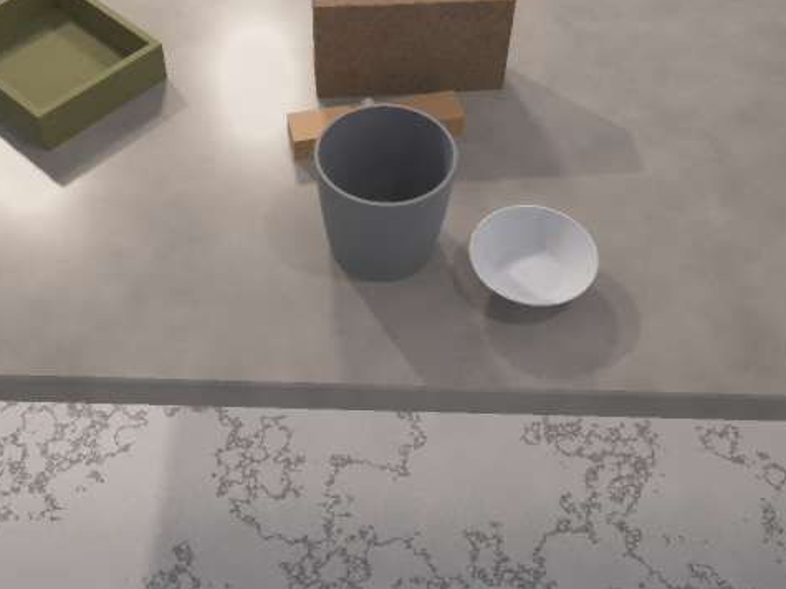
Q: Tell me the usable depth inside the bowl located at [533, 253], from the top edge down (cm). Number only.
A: 2.0
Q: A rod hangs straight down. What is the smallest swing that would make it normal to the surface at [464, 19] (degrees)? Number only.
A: 90
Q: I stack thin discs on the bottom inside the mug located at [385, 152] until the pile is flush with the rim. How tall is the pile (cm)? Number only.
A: 8.3
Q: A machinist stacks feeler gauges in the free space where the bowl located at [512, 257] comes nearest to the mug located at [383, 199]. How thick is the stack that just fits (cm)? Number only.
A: 2.1
